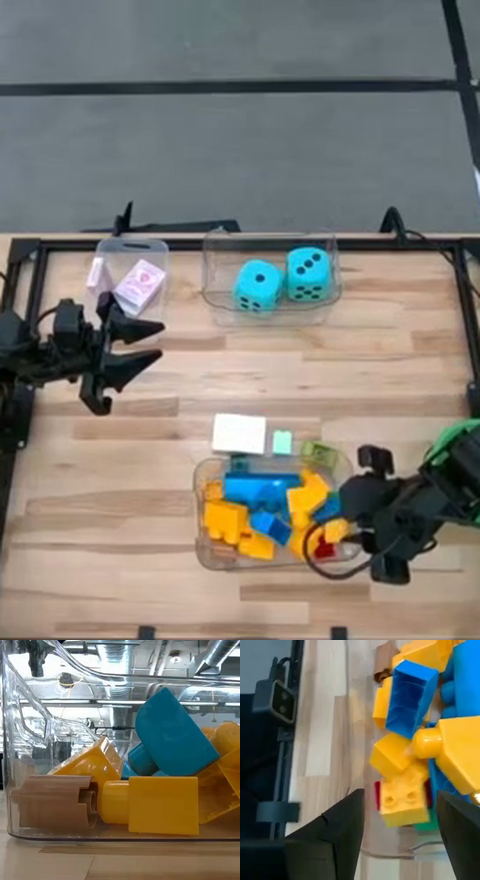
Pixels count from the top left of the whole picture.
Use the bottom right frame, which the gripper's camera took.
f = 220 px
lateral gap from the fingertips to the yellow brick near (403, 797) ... Right 1.1cm
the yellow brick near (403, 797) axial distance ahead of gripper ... 8.4cm
